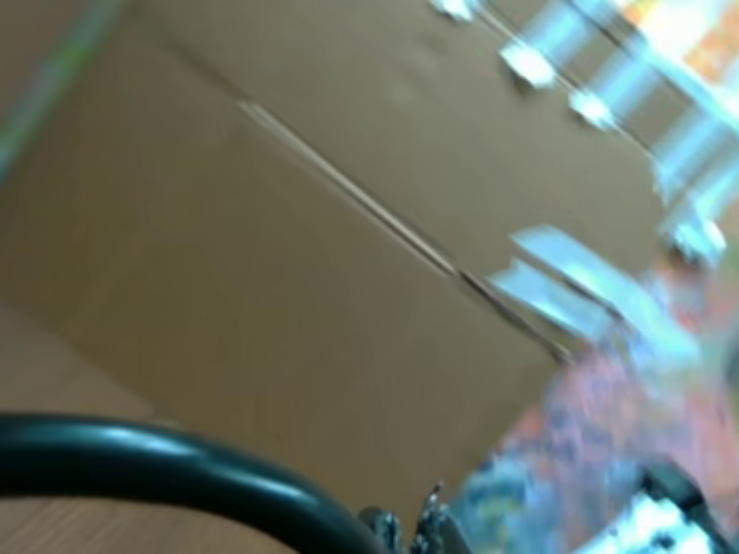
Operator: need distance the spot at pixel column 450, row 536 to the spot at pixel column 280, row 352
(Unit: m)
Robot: Just about 0.901 m.
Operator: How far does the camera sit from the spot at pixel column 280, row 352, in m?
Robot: 0.965 m from the camera.
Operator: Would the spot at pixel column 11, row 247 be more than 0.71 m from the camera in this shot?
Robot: Yes
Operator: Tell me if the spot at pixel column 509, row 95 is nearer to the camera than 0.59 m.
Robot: No
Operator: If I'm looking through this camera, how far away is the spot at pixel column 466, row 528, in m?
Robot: About 0.987 m from the camera.
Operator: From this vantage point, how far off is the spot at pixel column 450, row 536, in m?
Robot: Approximately 0.078 m.
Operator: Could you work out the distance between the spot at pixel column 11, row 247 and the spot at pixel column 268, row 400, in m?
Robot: Estimated: 0.426 m.
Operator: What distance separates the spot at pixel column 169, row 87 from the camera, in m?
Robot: 0.930 m or so.
